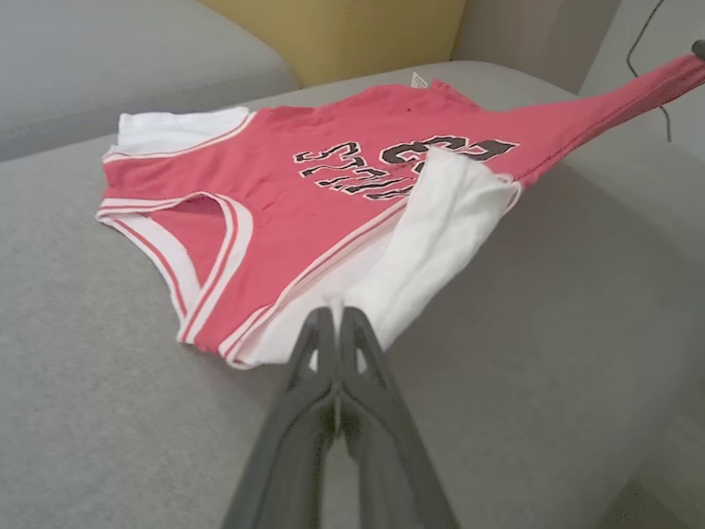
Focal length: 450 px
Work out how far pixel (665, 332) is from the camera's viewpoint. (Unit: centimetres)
I'd say 37.5 centimetres.
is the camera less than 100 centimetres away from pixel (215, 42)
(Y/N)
Y.
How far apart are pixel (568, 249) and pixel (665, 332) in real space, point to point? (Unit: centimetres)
approx 10.1 centimetres
